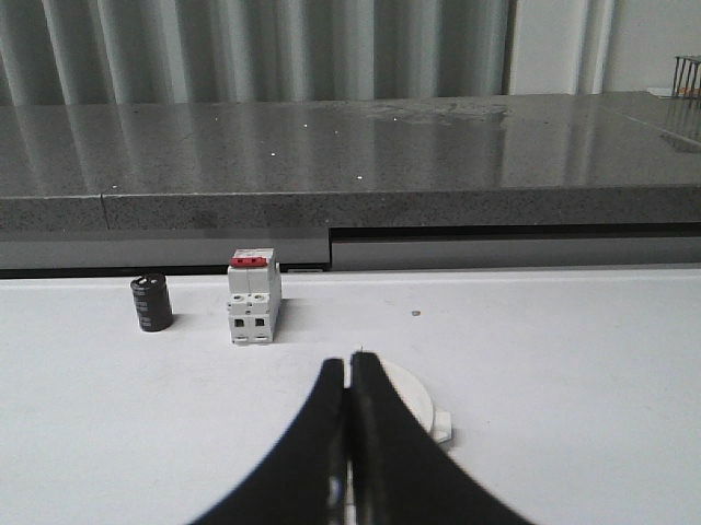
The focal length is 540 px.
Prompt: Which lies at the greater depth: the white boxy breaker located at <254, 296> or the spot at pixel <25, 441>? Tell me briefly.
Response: I'd go with the white boxy breaker located at <254, 296>.

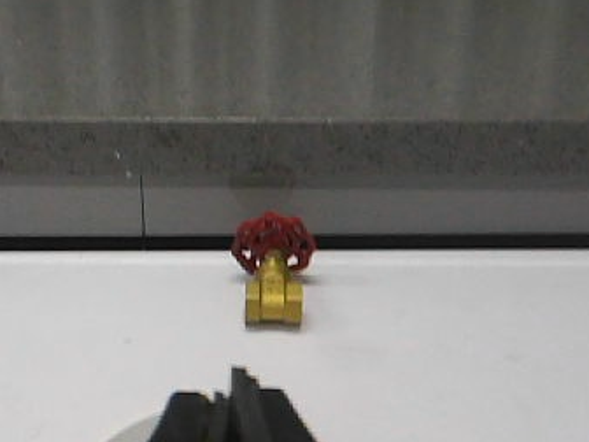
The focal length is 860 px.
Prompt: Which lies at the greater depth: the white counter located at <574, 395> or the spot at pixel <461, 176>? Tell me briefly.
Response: I'd go with the spot at pixel <461, 176>.

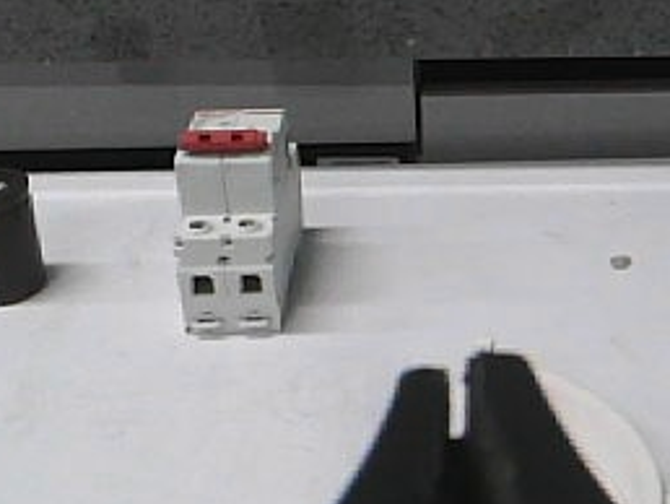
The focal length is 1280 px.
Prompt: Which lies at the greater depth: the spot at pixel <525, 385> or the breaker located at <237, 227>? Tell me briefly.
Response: I'd go with the breaker located at <237, 227>.

